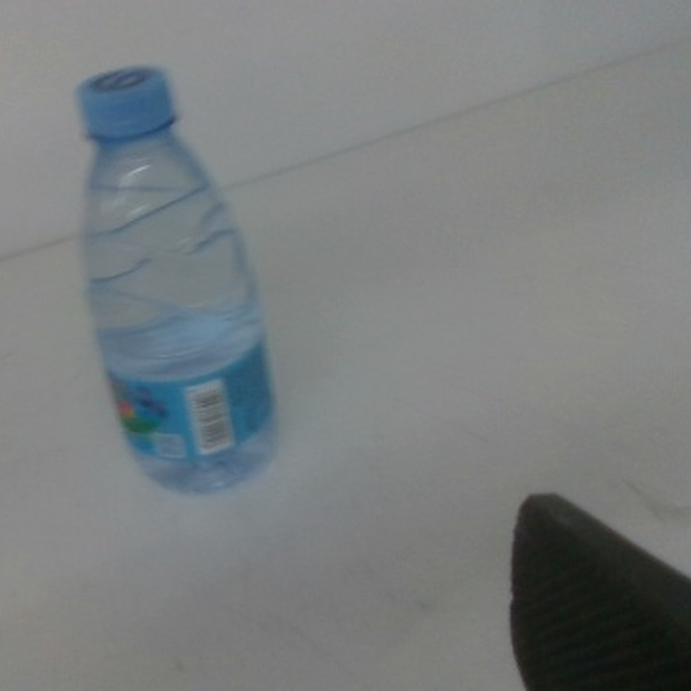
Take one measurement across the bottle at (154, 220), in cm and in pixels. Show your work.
True span: about 16.5 cm
Endpoints: (120, 69), (216, 488)
Apparent span = sqrt((216 - 120)^2 + (488 - 69)^2) = 430 px
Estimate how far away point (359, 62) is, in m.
0.595
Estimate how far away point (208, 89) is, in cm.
56.5
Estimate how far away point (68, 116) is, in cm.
54.0
